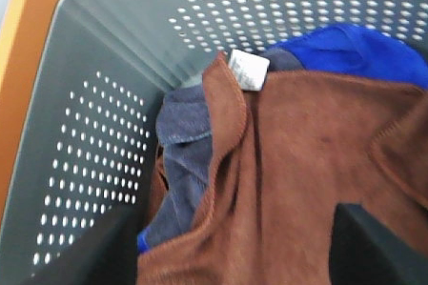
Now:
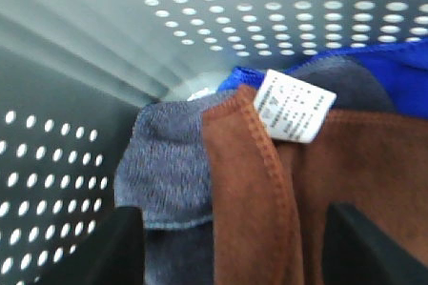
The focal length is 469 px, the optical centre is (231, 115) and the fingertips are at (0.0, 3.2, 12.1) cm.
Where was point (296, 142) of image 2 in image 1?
[253, 90]
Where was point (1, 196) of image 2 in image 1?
[102, 121]
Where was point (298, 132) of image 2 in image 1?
[253, 83]
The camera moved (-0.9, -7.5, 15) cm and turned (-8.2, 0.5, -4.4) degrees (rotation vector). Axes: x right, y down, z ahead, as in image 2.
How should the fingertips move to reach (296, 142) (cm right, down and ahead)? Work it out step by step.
Same point in image 1: (253, 90)
Lens distortion: small
With the camera's turn undone = (253, 90) rotated by (8.2, -0.5, 4.4) degrees = (254, 23)
Disparity in y = 23 - 142 = -119 px
Pixels from centre = 23 - 115 = -92 px
Depth = (focal length × move down - pixels from centre × move ahead) / disparity = (469 × (-7.5) - (-92) × 15) / (-119) = (-3517.5 - (-1380)) / (-119) = -2137.5 / (-119) = 18.0 cm
Right of the camera = (x - centre x) × depth / focal length = (296 - 231) × 18.0 / 469 = 2.5 cm
Down from the camera = (y - centre y) × depth / focal length = (142 - 115) × 18.0 / 469 = 1.0 cm
From the fingertips = (right, down, depth) - fingertips = (2.5, 1.0, 18.0) - (0.0, 3.2, 12.1) = (2.5, -2.2, 5.9) cm
Between the fingers? no
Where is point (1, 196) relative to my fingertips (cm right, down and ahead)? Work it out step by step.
Same point in image 1: (102, 121)
Lens distortion: small
With the camera's turn undone = (102, 121) rotated by (8.2, -0.5, 4.4) degrees = (99, 43)
Disparity in y = 43 - 196 = -153 px
Pixels from centre = 43 - 115 = -72 px
Depth = (focal length × move down - pixels from centre × move ahead) / disparity = (469 × (-7.5) - (-72) × 15) / (-153) = (-3517.5 - (-1080)) / (-153) = -2437.5 / (-153) = 15.9 cm
Right of the camera = (x - centre x) × depth / focal length = (1 - 231) × 15.9 / 469 = -7.8 cm
Down from the camera = (y - centre y) × depth / focal length = (196 - 115) × 15.9 / 469 = 2.7 cm
From the fingertips = (right, down, depth) - fingertips = (-7.8, 2.7, 15.9) - (0.0, 3.2, 12.1) = (-7.8, -0.5, 3.8) cm
Between the fingers? no
